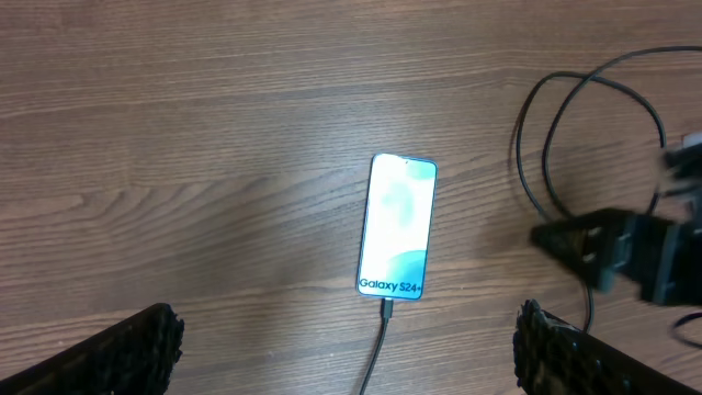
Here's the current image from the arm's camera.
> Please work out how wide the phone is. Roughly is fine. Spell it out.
eight centimetres
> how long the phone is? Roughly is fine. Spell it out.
sixteen centimetres
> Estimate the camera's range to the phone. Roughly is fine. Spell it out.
forty centimetres
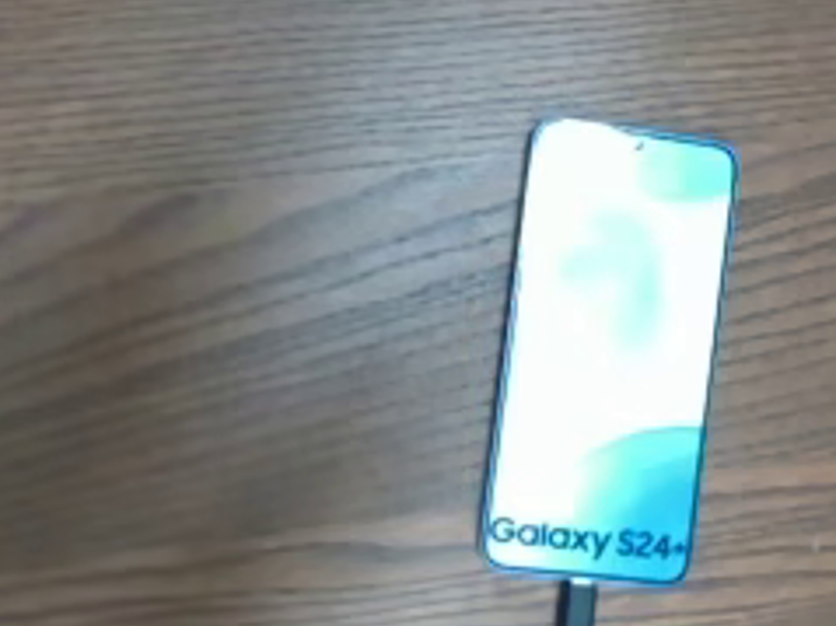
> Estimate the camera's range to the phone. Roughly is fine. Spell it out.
forty centimetres
